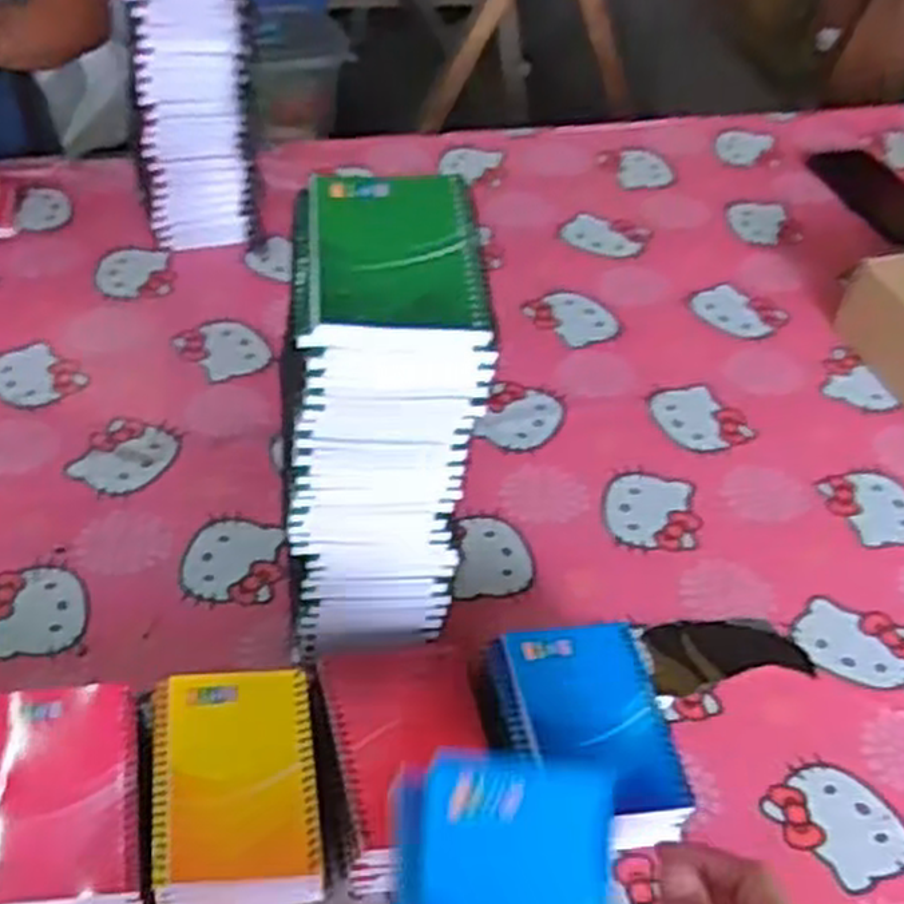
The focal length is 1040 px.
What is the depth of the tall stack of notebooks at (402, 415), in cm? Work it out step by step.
Endpoints: (390, 177), (390, 642)
True size ≈ 27.5 cm
Size in the image = 642 - 177 = 465 px
Distance = focal length × true size / size in the image = 1040 × 27.5 / 465 = 61.5 cm
